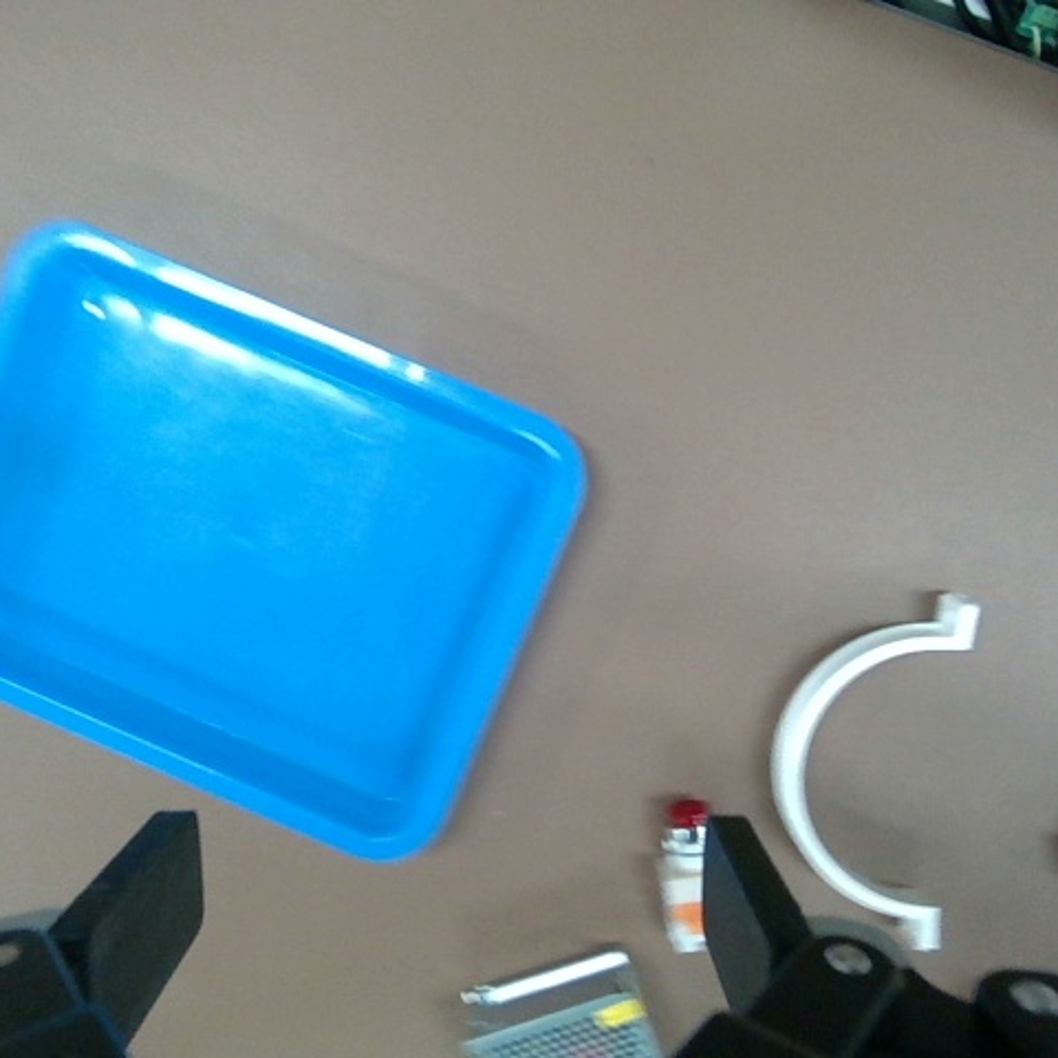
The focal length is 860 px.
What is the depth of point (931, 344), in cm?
46.5
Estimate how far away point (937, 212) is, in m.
0.457
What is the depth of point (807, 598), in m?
0.482
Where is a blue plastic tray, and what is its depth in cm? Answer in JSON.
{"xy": [16, 441], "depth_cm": 49.0}
